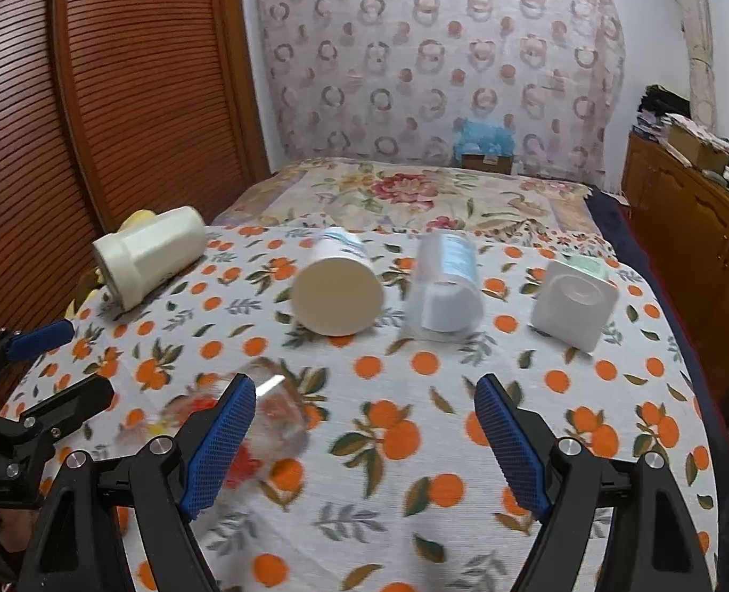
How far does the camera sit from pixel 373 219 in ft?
3.300

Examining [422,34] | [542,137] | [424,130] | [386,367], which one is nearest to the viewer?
[386,367]

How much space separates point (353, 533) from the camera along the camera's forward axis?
0.143 metres

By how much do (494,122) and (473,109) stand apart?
0.149 m

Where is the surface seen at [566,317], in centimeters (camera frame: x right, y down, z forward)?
(15.7, 1.7, 22.1)

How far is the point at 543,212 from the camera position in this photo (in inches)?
38.31

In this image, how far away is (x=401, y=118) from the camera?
1.840 metres

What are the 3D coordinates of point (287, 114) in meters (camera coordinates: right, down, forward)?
(-0.533, -1.257, 1.988)

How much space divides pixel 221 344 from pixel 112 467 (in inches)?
8.17

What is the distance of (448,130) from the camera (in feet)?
5.928

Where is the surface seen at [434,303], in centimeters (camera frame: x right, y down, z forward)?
(5.0, 0.5, 23.3)

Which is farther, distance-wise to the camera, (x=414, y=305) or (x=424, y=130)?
(x=424, y=130)

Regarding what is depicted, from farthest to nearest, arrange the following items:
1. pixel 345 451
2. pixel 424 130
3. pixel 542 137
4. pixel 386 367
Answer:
pixel 424 130 > pixel 542 137 > pixel 386 367 > pixel 345 451

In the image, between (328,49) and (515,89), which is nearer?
(515,89)

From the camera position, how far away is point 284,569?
0.126 metres

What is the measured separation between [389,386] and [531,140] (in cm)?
200.6

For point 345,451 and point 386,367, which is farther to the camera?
point 386,367

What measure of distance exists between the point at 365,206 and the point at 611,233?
2.784ft

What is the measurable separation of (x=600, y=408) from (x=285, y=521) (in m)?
0.218

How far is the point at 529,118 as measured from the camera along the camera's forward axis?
157.6cm

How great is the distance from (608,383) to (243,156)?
1.435 m

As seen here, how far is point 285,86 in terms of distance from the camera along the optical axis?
72.91 inches

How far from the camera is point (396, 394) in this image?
21.4cm
